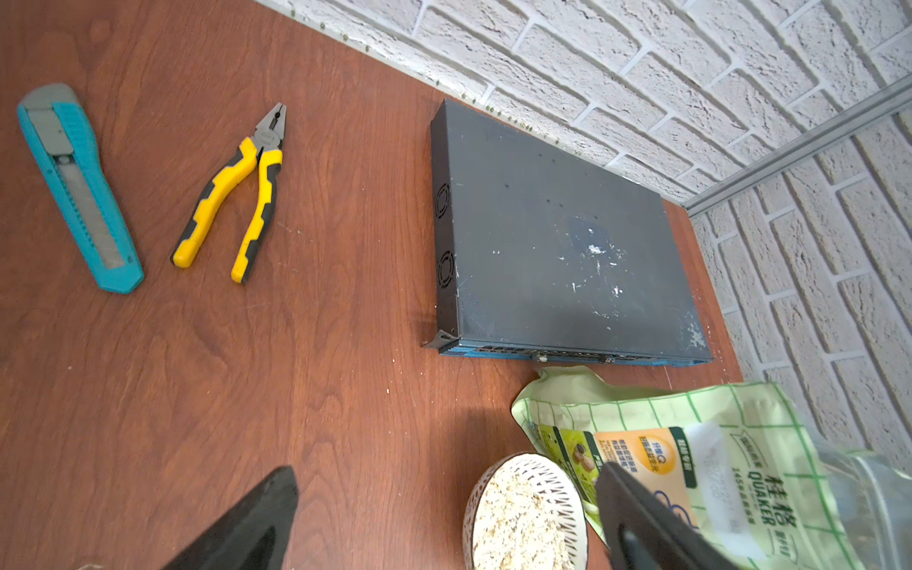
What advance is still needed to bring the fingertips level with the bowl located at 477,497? Along where the gripper points, the separation between its tips and the bowl located at 477,497 is 8.7 cm.
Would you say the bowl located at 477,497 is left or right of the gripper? Measured against the claw, the bowl located at 477,497 lies right.
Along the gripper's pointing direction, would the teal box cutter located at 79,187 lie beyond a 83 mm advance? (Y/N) Y
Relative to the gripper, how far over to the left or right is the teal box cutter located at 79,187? The horizontal offset in the image from the tool tip to the teal box cutter located at 79,187 is 26.3 cm to the left.
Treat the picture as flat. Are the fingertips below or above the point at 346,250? In the picture, the fingertips are below the point at 346,250.
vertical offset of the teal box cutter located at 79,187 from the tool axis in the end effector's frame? The TCP, moving up or down in the tool frame to center on the teal box cutter located at 79,187, needs to go 4.9 cm up.
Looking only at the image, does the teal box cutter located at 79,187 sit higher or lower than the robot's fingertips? In the image, the teal box cutter located at 79,187 appears higher than the robot's fingertips.
